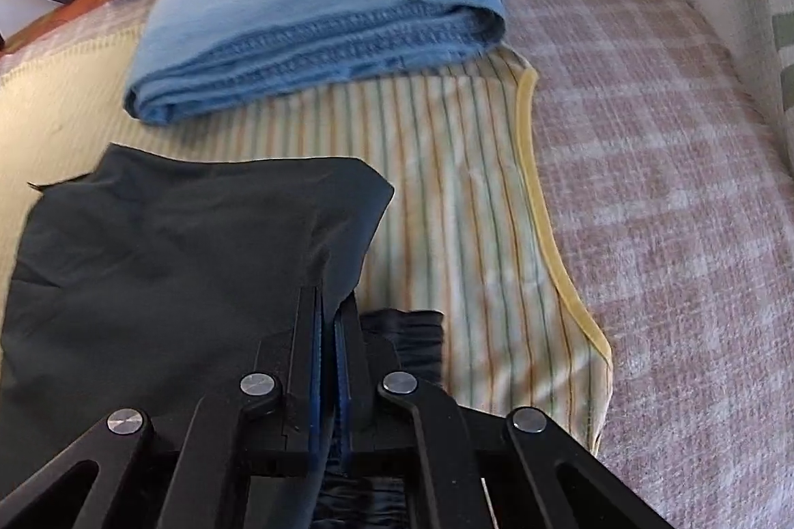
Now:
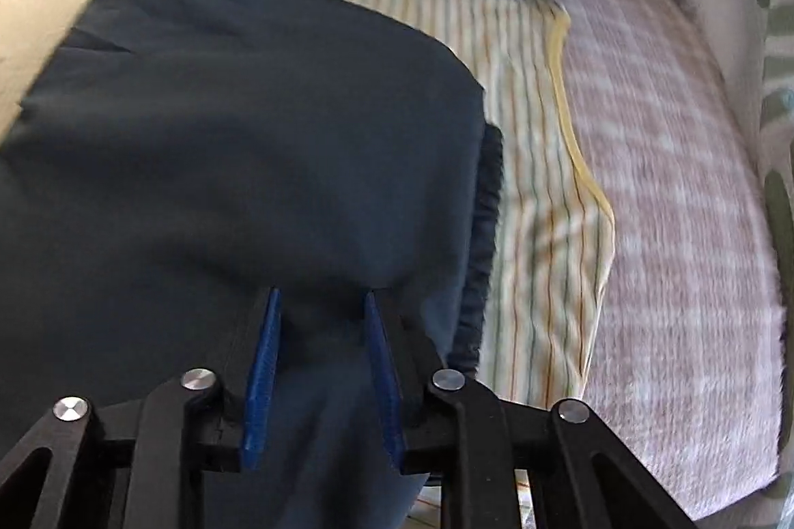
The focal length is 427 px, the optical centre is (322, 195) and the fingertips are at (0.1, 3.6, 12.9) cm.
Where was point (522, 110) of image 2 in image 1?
[489, 240]
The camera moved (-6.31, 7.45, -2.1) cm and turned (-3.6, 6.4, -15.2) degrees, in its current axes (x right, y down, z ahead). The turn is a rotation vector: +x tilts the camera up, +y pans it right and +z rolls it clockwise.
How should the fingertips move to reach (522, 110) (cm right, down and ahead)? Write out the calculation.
Match in image 1: (489, 240)
Lens distortion: too large to triangulate
Depth ≈ 21.9 cm
Right of the camera ≈ 11.3 cm
Down from the camera ≈ -4.8 cm
Offset = (right, down, depth) − fingertips = (11.3, -4.8, 21.9) − (0.1, 3.6, 12.9) = (11.2, -8.4, 9.0) cm
Would the fingertips close on that exact spot? no
